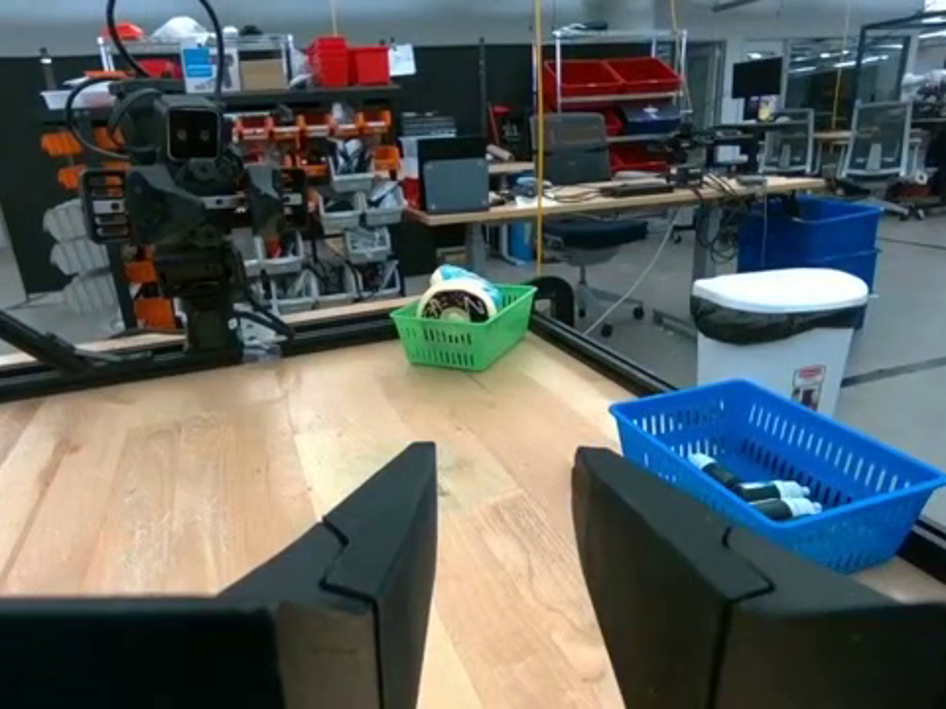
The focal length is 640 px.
Project the fingertip-to-small bottle at pixel x=785, y=505 vector onto the approach axis: how long is it?
21.9cm
how far should the hand go to the side and up or down to be in front of the small bottle at pixel x=785, y=505
right: 18.9cm and down: 15.4cm
Find the distance between the blue basket at pixel x=734, y=422 and the camera.
45.0cm
Exercise: find the lateral displacement from the fingertips to the blue basket at pixel x=734, y=422.
right: 19.7cm
